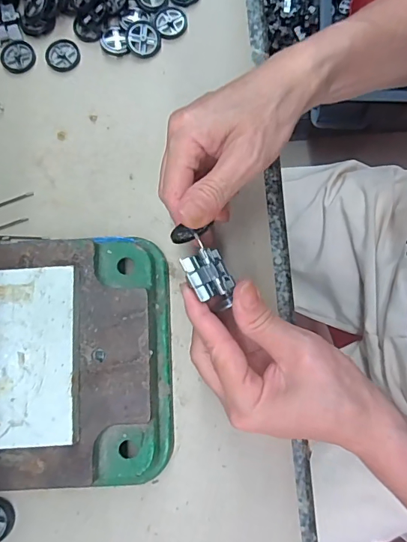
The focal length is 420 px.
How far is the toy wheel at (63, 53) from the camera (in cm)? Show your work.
Opposite edges: (45, 55), (80, 55)
Physical span ≈ 3.0 cm
Span in pixels = 80 − 45 = 35 px
Distance = focal length × physical span / span in pixels = 420 × 3.0 / 35 = 36.0 cm
